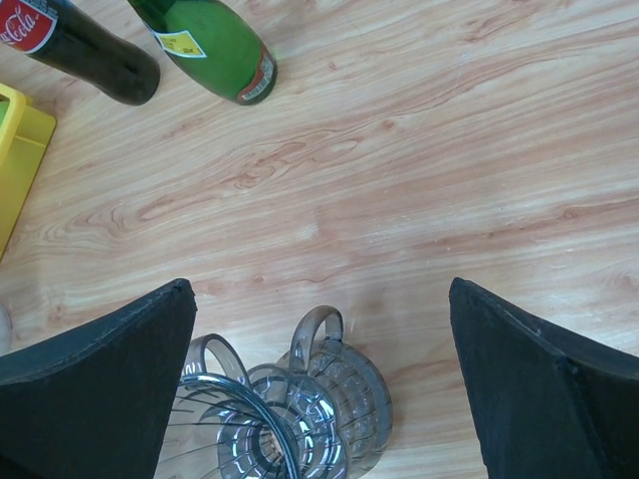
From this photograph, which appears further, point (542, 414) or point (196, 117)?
point (196, 117)

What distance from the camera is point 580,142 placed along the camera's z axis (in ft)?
1.024

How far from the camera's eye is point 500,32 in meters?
0.344

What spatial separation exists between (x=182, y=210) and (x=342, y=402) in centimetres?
26.9

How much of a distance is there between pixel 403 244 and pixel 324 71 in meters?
0.182

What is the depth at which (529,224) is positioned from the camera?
0.319 m

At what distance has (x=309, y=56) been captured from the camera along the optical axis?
16.27 inches

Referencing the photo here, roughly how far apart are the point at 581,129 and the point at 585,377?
30.2 cm

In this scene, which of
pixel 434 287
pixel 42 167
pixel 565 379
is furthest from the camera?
pixel 42 167

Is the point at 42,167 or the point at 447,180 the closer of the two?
the point at 447,180

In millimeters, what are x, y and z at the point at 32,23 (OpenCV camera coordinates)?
(-244, -184, 362)

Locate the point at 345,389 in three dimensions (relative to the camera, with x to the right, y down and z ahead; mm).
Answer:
(18, 104, 299)

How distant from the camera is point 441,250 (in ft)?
1.122

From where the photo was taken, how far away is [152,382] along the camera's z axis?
0.113 meters

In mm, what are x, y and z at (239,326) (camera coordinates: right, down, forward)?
(-75, 82, 408)

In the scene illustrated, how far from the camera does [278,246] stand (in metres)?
0.401

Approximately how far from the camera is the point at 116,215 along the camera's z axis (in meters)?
0.490

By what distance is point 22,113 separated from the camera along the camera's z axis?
0.500 metres

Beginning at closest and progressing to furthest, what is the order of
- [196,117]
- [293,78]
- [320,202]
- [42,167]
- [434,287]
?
[434,287] → [320,202] → [293,78] → [196,117] → [42,167]

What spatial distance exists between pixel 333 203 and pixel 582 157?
0.645ft

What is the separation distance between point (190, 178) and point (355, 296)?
0.219 meters

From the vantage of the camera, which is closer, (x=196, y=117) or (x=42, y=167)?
(x=196, y=117)

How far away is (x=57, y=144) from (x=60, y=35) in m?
0.202
